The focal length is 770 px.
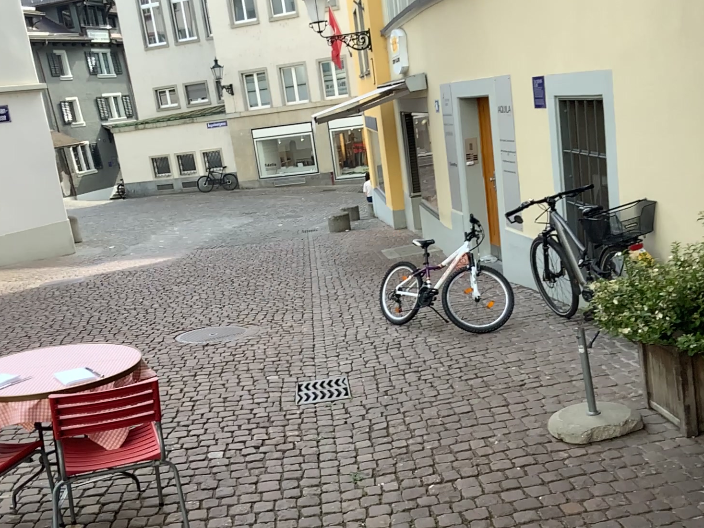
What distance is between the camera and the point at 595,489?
3256 millimetres

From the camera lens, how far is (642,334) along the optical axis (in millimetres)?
3824

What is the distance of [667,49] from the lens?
15.0 ft

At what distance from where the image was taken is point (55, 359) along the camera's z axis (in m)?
3.66

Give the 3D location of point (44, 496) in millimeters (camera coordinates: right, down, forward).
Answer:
(-1608, 1216, 3959)

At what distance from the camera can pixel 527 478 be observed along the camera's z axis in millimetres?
3466

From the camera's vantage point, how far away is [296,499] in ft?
11.8

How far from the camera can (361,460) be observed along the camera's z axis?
3.99 metres

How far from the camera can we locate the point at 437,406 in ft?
15.3

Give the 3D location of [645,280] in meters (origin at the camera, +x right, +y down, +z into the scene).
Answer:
(1.53, 0.09, 4.01)

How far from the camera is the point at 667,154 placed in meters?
4.72
